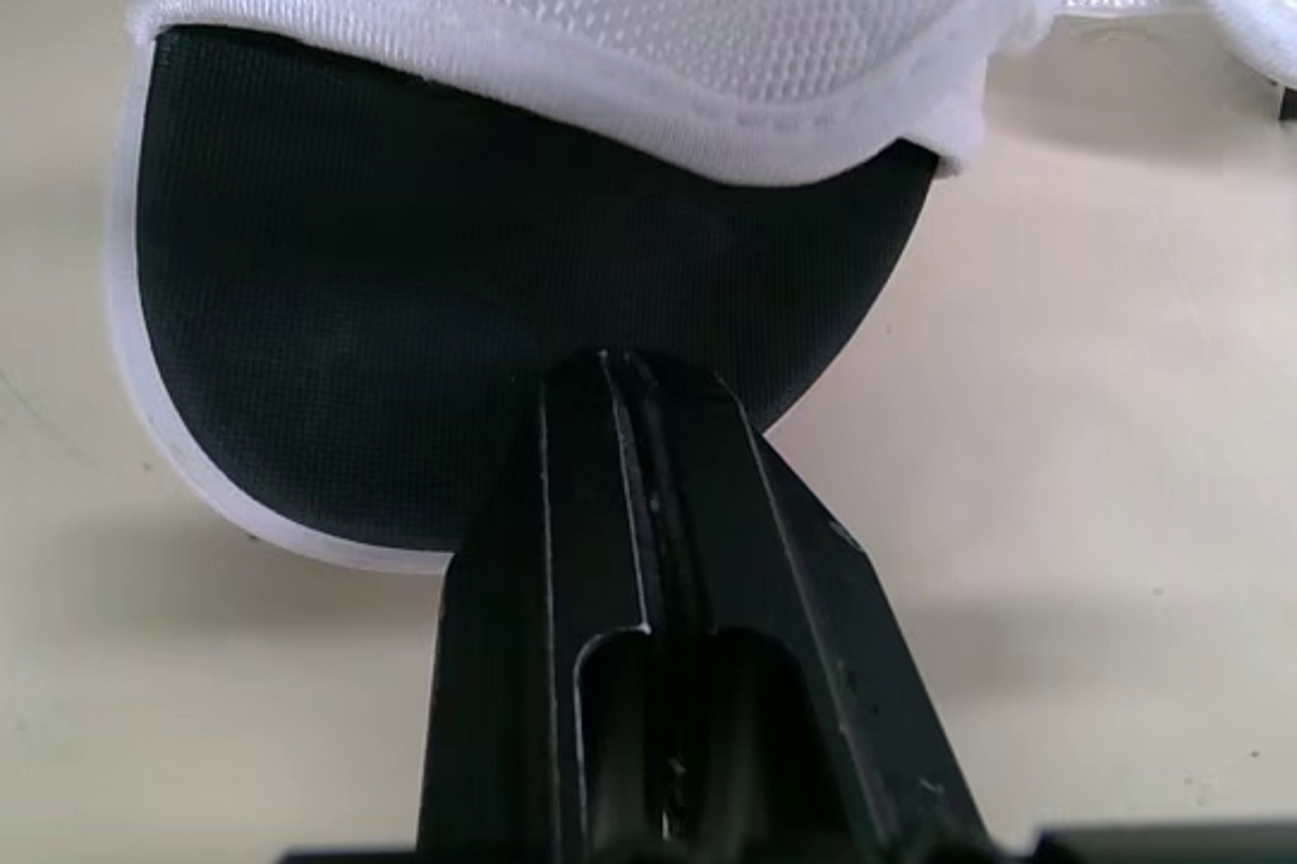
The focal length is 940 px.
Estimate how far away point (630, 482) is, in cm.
7.1
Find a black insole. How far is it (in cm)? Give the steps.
Pixel: (376, 247)
Edge pixels: (140, 259), (817, 374)
Span in the image = √((817 − 140)² + (374 − 259)²) = 687 px
Actual span ≈ 7.5 cm
Distance = focal length × actual span / span in the image = 940 × 7.5 / 687 = 10.3 cm
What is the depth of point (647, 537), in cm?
6.6
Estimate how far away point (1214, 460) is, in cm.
13.7
